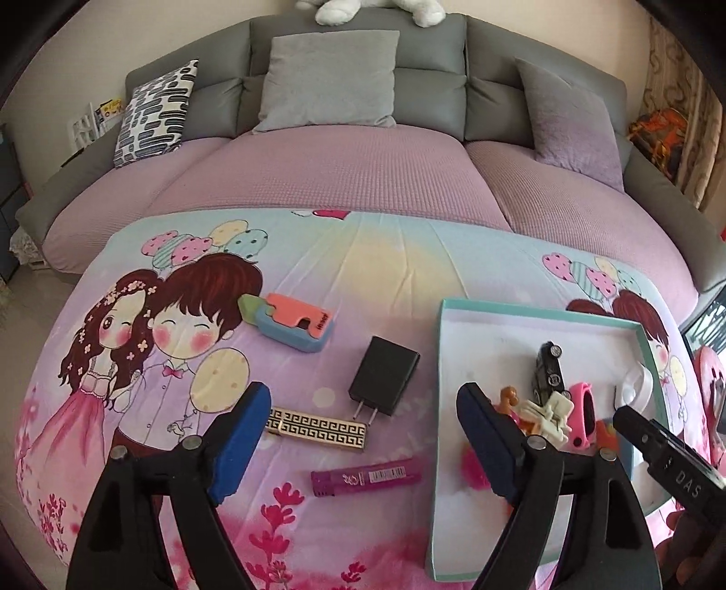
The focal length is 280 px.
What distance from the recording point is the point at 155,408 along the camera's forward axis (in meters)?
0.20

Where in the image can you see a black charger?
(384,384)

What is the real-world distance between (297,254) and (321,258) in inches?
1.21

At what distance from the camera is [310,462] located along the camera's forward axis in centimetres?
18.9

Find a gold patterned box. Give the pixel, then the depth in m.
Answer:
(318, 429), 0.195 m

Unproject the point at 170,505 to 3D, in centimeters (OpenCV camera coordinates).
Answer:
(-16.1, 16.2, 15.0)

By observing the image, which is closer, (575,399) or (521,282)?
(575,399)

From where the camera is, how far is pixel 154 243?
13.29 inches

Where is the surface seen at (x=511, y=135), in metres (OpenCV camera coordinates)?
(0.481, -0.567, 0.667)

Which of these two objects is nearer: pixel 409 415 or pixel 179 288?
pixel 409 415

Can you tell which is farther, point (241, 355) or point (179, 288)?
point (179, 288)

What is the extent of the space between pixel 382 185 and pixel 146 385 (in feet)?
1.47

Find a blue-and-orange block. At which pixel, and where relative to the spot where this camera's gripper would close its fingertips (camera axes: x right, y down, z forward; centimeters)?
[291,325], offset (-6.2, -2.4, 11.0)

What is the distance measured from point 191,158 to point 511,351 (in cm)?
92.8

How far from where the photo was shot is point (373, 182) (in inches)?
17.47

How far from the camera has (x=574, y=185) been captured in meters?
0.51

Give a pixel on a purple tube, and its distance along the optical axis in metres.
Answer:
(365, 477), 0.176 metres

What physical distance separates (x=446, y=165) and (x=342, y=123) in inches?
13.03

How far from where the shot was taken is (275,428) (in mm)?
192

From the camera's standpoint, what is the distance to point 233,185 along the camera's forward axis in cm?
45.4

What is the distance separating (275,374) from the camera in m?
0.23
